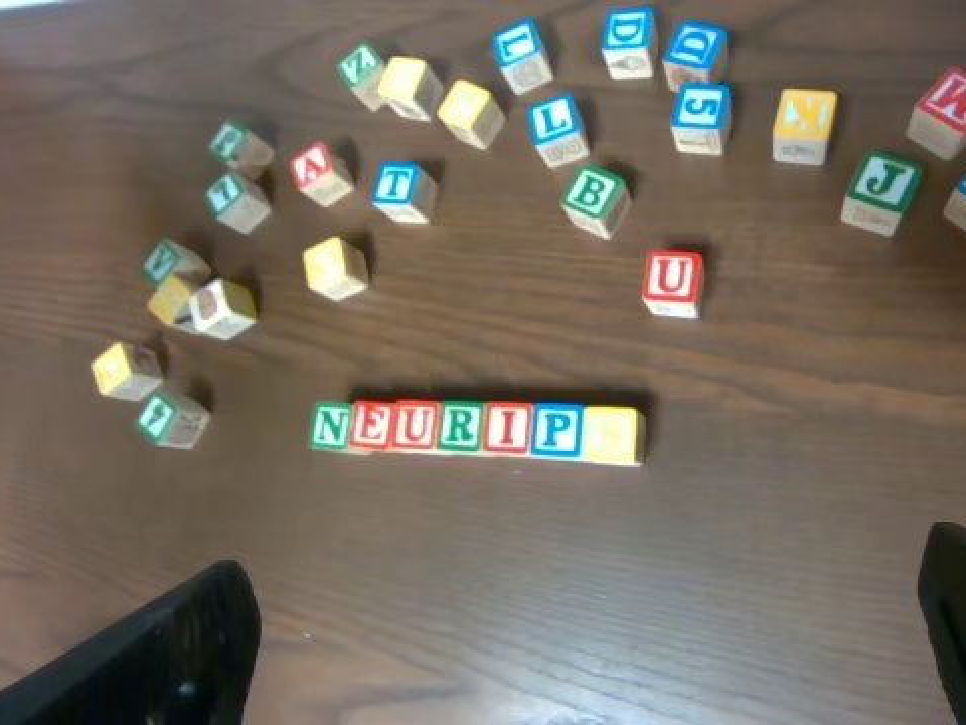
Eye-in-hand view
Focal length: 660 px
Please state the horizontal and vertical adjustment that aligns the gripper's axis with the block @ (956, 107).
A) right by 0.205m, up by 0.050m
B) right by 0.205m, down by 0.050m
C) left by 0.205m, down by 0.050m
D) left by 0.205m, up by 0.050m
A)

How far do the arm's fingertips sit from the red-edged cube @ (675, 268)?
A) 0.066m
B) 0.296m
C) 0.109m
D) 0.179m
B)

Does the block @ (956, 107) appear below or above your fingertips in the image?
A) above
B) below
A)

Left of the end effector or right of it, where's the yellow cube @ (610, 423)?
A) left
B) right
B)

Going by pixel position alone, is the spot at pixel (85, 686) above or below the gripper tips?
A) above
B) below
B)

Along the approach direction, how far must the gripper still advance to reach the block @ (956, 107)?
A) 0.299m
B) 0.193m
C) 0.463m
A)

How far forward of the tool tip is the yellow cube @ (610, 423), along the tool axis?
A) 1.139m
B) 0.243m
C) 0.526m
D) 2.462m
B)

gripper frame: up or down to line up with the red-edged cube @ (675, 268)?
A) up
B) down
B)

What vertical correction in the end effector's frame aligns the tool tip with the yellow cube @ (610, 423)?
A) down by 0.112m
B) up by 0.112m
A)

